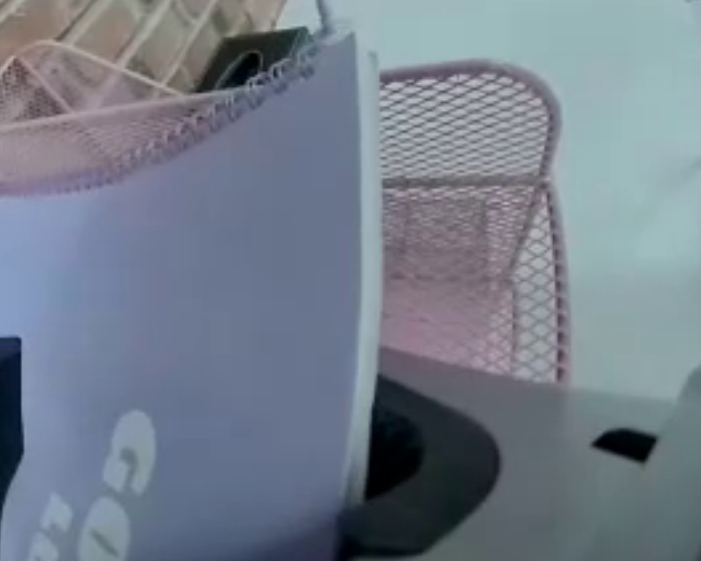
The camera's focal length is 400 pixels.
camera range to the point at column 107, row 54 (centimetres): 28.4
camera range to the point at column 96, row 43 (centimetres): 26.7
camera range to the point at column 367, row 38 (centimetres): 52.8
